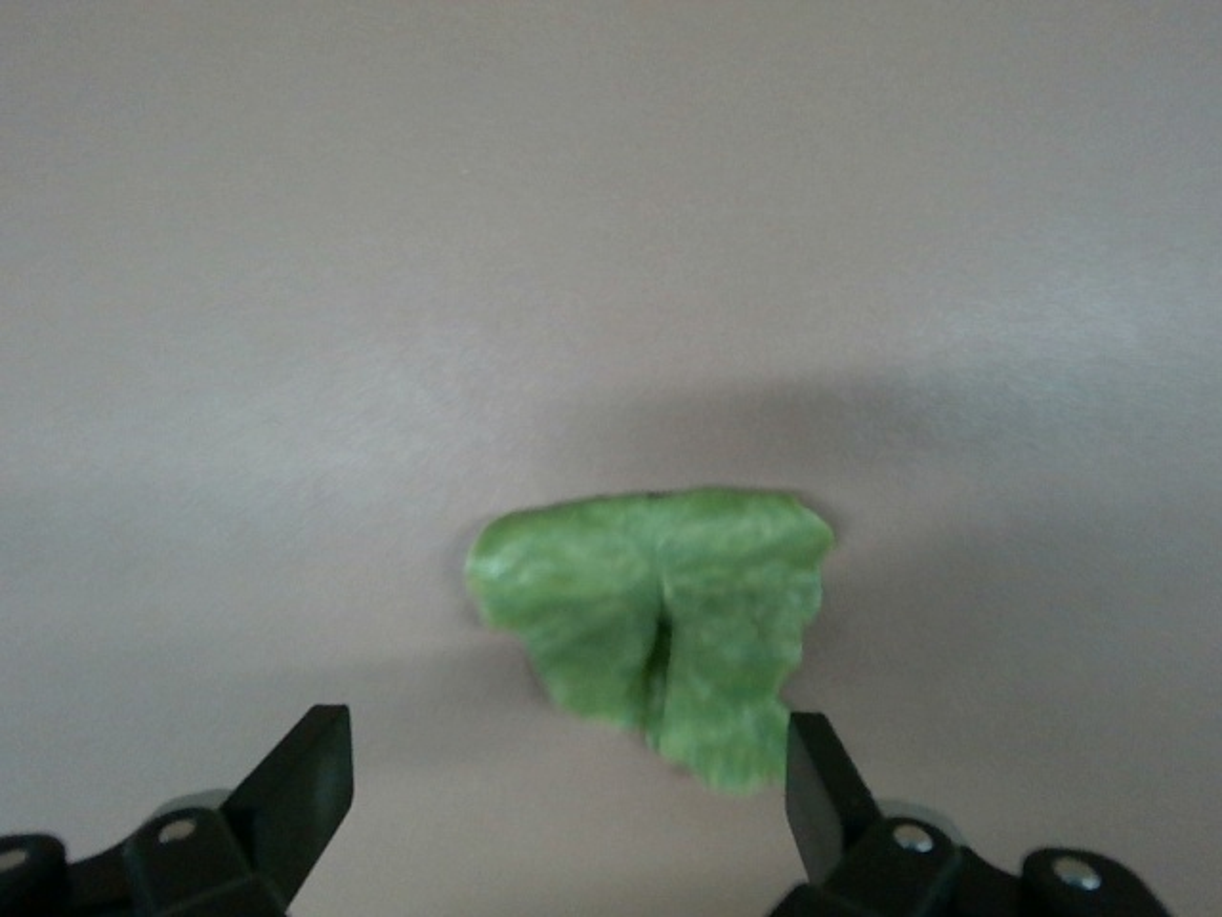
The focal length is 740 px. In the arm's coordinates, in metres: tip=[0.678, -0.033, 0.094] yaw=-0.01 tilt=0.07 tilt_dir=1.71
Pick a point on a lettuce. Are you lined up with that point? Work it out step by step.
Lettuce: at (659, 621)
Going straight down, the gripper lands at: (589, 645)
Error right in the image ≈ 0.024 m
Error up in the image ≈ 0.007 m
Image right, in the arm's axes = (cos(yaw), sin(yaw)) = (cos(-0.01), sin(-0.01)) = (1.000, -0.010)
Image up, in the arm's axes = (-sin(yaw), cos(yaw)) = (0.010, 1.000)
Move = error right * image right + error up * image up = 0.024 * (1.000, -0.010) + 0.007 * (0.010, 1.000) = (0.024, 0.007) m
Target = tip + move = (0.678, -0.033) + (0.024, 0.007) = (0.702, -0.026) m
Length of the move = sqrt(0.024^2 + 0.007^2) = 0.025 m
Lined up (within 0.02 m)? 0.025 >= 0.02, so no
